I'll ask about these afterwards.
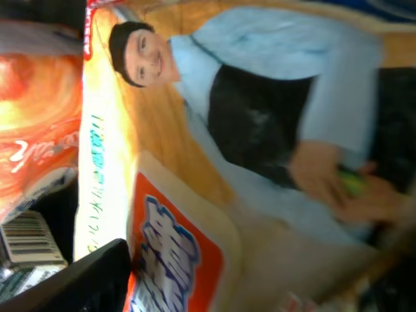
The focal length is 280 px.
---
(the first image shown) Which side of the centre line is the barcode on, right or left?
left
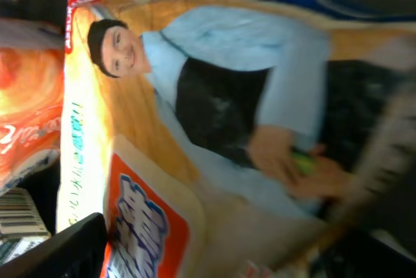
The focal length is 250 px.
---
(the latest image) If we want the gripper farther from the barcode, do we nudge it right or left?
right
